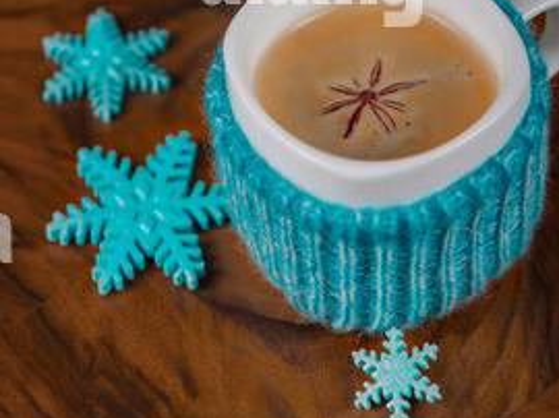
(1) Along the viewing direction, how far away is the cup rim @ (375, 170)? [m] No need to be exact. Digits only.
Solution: 0.90
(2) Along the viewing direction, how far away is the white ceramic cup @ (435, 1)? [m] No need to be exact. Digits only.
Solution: 0.95
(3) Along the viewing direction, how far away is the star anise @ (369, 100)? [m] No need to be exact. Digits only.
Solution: 0.94
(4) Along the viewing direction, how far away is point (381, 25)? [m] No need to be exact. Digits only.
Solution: 0.96
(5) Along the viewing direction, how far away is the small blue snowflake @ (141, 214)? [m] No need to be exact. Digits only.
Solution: 0.98
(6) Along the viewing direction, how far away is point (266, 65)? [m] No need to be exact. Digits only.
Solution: 0.95
